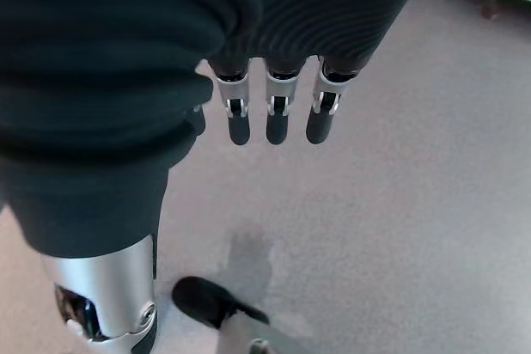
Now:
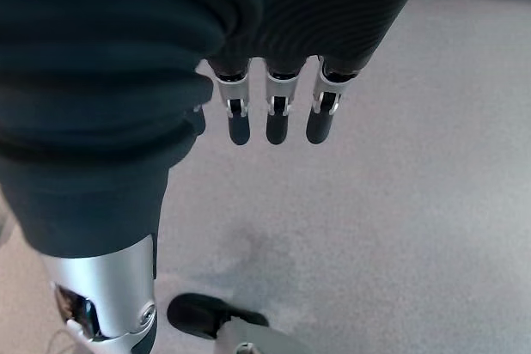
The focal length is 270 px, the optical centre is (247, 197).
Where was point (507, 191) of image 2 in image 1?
[526, 235]
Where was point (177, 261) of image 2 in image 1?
[189, 244]
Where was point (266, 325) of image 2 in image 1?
[268, 323]
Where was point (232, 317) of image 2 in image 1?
[238, 310]
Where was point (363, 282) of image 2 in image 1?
[372, 299]
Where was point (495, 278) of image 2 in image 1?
[502, 319]
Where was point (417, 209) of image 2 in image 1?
[436, 236]
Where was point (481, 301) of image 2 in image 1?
[485, 338]
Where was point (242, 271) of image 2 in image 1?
[252, 266]
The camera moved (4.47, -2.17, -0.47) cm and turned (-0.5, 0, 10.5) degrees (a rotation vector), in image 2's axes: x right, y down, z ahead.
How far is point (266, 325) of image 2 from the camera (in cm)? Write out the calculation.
Same point in image 1: (268, 323)
Lens distortion: small
Without the rotation = (268, 323) rotated by (0.5, 0, -10.5) degrees = (290, 314)
Parallax in x = 290 - 266 = 24 px
Pixels from centre = 290 - 247 = 43 px
Depth = (focal length * move right - pixels from centre * move ahead) / parallax = (270 * 4.47 - 43 * (-0.47)) / 24 = (1206.9 - (-20.21)) / 24 = 1227.11 / 24 = 51.1 cm
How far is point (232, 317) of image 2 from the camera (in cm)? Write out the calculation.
Same point in image 1: (238, 310)
Lens distortion: small
Without the rotation = (238, 310) rotated by (0.5, 0, -10.5) degrees = (258, 307)
Parallax in x = 258 - 232 = 26 px
Pixels from centre = 258 - 247 = 11 px
Depth = (focal length * move right - pixels from centre * move ahead) / parallax = (270 * 4.47 - 11 * (-0.47)) / 26 = (1206.9 - (-5.17)) / 26 = 1212.07 / 26 = 46.6 cm
